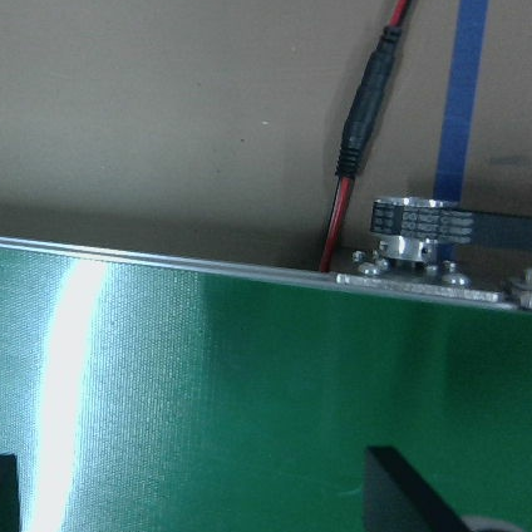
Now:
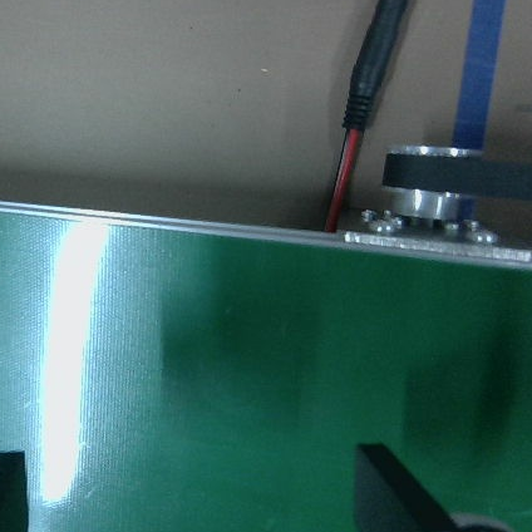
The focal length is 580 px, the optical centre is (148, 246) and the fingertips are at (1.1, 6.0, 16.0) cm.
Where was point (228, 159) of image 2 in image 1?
[230, 202]
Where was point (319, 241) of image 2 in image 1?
[312, 281]
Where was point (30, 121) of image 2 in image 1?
[48, 163]
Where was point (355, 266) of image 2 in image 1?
[344, 305]
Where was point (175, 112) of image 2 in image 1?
[182, 158]
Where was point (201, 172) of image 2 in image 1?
[202, 212]
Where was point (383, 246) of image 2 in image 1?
[369, 287]
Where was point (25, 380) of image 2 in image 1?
[21, 395]
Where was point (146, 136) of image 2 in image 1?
[153, 179]
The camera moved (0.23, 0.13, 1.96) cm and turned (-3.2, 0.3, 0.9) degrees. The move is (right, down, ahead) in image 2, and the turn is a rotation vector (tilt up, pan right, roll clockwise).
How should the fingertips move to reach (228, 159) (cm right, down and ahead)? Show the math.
In image 1: (230, 202)
Lens distortion: small
Corrected for the turn = (230, 202) rotated by (3.2, -0.3, -0.9) degrees = (226, 168)
Disparity in y = 168 - 159 = 9 px, too small to triangulate
Estimated depth ~ 22.8 cm
Right of the camera = (x - centre x) * depth / focal length = (228 - 148) * 22.8 / 580 = 3.1 cm
Down from the camera = (y - centre y) * depth / focal length = (159 - 246) * 22.8 / 580 = -3.4 cm
Offset = (right, down, depth) - fingertips = (3.1, -3.4, 22.8) - (1.1, 6.0, 16.0) = (2.0, -9.4, 6.8) cm
Between the fingers? no
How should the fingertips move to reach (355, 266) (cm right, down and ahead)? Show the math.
In image 1: (344, 305)
Lens distortion: small
Corrected for the turn = (344, 305) rotated by (3.2, -0.3, -0.9) degrees = (340, 269)
Disparity in x = 340 - 355 = -15 px
Pixels from centre = 340 - 148 = 192 px
Depth = (focal length * move right - pixels from centre * move ahead) / disparity = (580 * 0.23 - 192 * 1.96) / (-15) = (133.4 - 376.32) / (-15) = -242.92 / (-15) = 16.2 cm
Right of the camera = (x - centre x) * depth / focal length = (355 - 148) * 16.2 / 580 = 5.8 cm
Down from the camera = (y - centre y) * depth / focal length = (266 - 246) * 16.2 / 580 = 0.6 cm
Offset = (right, down, depth) - fingertips = (5.8, 0.6, 16.2) - (1.1, 6.0, 16.0) = (4.7, -5.4, 0.2) cm
Between the fingers? no
